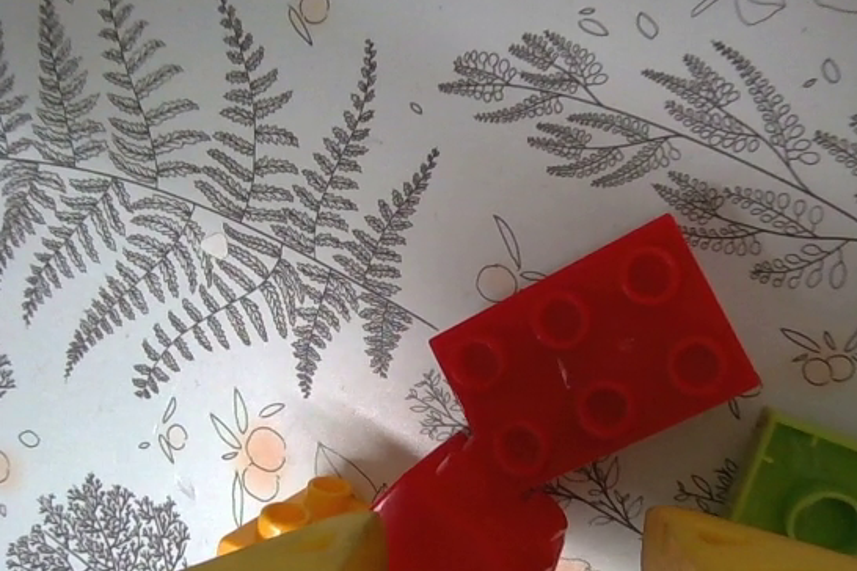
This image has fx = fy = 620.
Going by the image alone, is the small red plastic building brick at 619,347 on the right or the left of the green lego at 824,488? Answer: left
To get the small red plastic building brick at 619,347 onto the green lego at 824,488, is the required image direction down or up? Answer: down
